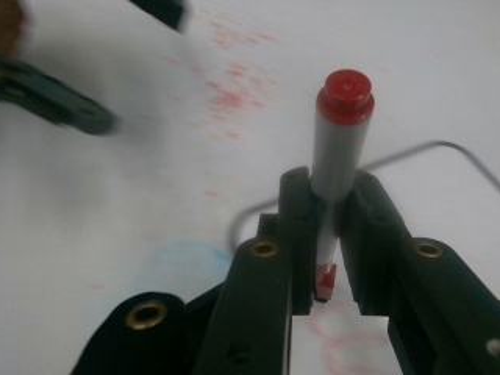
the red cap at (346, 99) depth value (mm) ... 67
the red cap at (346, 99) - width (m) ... 0.011
